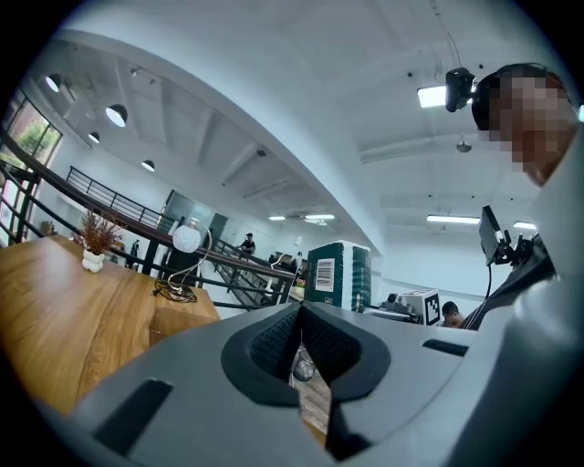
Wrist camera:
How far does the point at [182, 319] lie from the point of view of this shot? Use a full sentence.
The range from the camera to the point at [182, 319] is 40 centimeters.
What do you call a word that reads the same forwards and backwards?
A word that reads the same in both directions is called a palindrome.
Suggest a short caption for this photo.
Gripper's view of a bright indoor workspace
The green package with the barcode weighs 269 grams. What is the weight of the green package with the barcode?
The green package weighs 269 grams.
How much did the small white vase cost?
The photo doesn't show what the vase cost.
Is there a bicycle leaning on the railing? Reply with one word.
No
